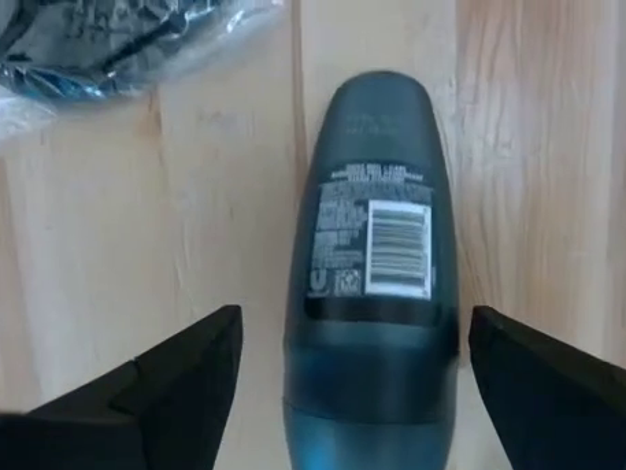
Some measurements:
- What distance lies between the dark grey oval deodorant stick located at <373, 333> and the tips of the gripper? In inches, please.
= 0.4
